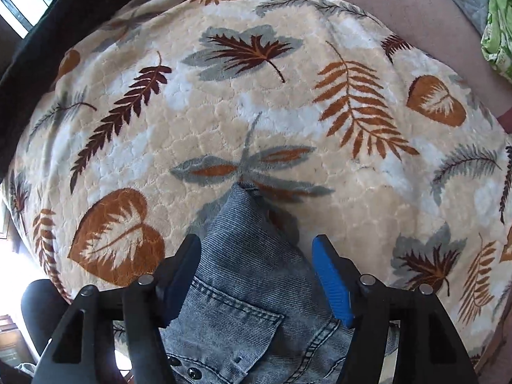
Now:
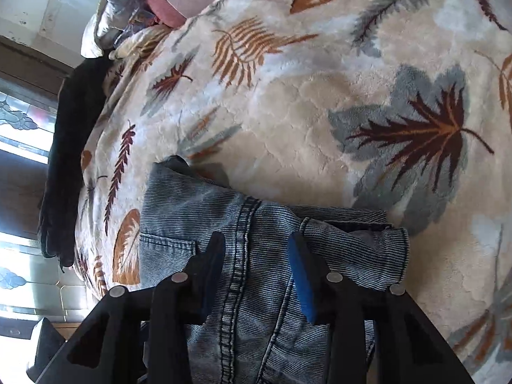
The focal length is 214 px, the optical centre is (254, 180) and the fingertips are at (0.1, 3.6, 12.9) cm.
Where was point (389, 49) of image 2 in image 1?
[445, 203]
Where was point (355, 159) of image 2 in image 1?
[394, 273]
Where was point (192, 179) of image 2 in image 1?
[287, 244]
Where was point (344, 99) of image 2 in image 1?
[411, 231]
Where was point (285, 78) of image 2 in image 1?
[395, 192]
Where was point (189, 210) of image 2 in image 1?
[289, 285]
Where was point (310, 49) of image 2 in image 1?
[413, 172]
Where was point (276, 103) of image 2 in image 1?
[377, 205]
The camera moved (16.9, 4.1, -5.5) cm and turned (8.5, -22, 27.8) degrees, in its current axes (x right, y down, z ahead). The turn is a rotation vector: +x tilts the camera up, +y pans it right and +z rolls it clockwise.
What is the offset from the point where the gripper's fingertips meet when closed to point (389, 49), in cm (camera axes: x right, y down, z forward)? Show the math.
In image 1: (445, 203)
Lens distortion: too large to triangulate
Estimated depth ~ 14.7 cm
Right of the camera ~ 13.1 cm
Down from the camera ~ -12.8 cm
Offset = (right, down, depth) - fingertips = (13.1, -12.8, 14.7) - (0.1, 3.6, 12.9) = (13.0, -16.4, 1.8) cm
Between the fingers? no
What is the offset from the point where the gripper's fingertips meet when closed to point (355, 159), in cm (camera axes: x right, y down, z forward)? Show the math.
In image 1: (394, 273)
Lens distortion: too large to triangulate
Estimated depth ~ 15.2 cm
Right of the camera ~ 7.8 cm
Down from the camera ~ -1.6 cm
Offset = (right, down, depth) - fingertips = (7.8, -1.6, 15.2) - (0.1, 3.6, 12.9) = (7.7, -5.2, 2.3) cm
Between the fingers? no
